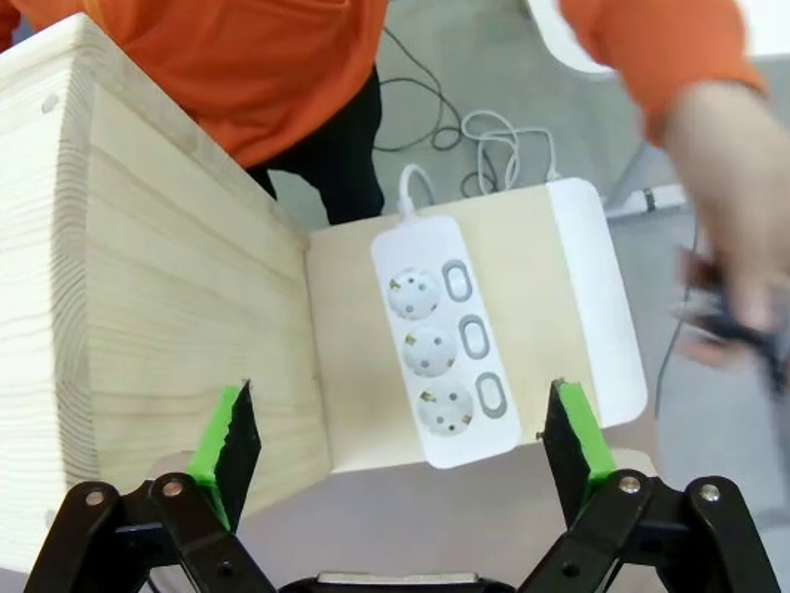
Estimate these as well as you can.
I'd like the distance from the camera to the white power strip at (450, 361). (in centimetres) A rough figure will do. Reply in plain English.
From the viewpoint of this photo, the white power strip at (450, 361) is 36 centimetres away.
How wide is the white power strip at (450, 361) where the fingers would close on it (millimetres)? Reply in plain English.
To fit around the white power strip at (450, 361), the fingers should spread 67 millimetres.
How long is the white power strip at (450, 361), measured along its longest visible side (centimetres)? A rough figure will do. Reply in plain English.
The overall length of the white power strip at (450, 361) works out to 18 centimetres.
